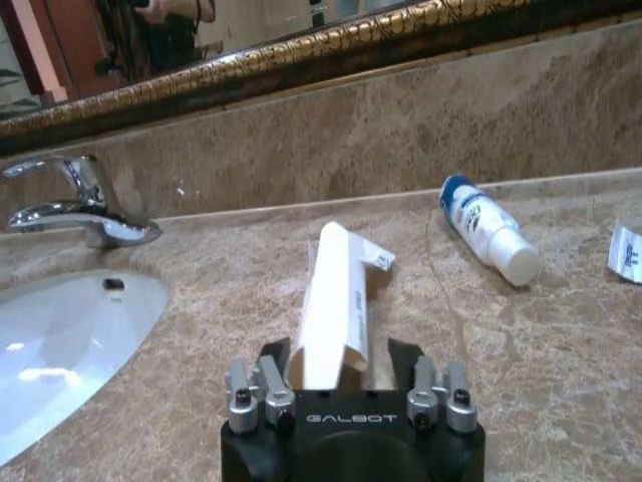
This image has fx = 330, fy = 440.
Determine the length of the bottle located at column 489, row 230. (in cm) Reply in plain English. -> It measures roughly 12.5 cm.
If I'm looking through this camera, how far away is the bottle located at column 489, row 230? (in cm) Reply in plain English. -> 27.8 cm, roughly.
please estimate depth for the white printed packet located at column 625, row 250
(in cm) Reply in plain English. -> The white printed packet located at column 625, row 250 sits about 26.0 cm away.
